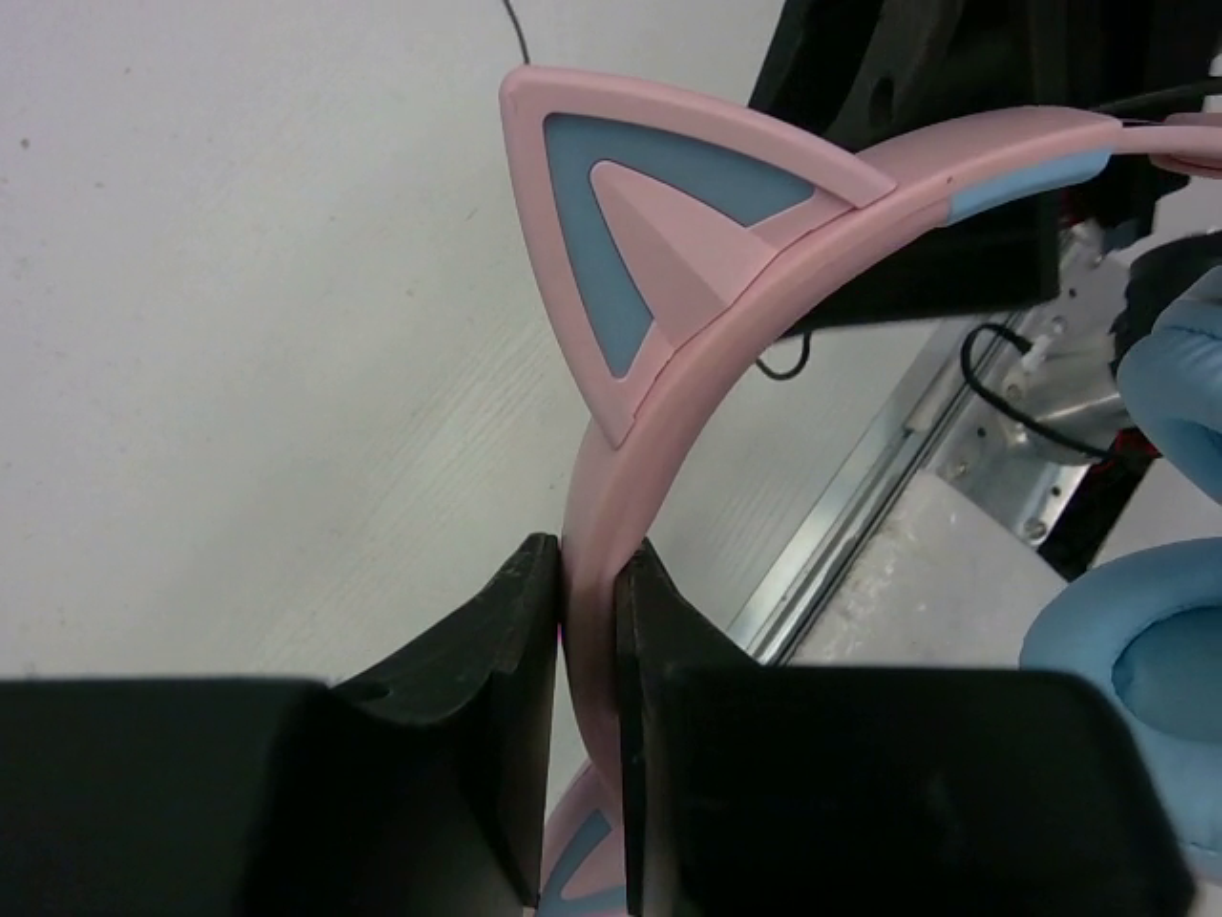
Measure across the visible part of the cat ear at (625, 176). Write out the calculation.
True span ≈ 3.8 cm
Edge pixels: (524, 67), (737, 296)
Apparent span = √((737 - 524)² + (296 - 67)²) = 313 px
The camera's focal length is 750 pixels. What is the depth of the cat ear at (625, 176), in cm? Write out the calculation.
Distance = focal length · true span / apparent span = 750 · 3.8 / 313 = 9.1 cm
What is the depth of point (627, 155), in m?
0.090
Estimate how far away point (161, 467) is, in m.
0.403
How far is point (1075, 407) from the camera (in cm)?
43.9
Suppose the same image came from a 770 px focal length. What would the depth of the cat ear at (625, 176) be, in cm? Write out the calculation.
Distance = focal length · true span / apparent span = 770 · 3.8 / 313 = 9.3 cm
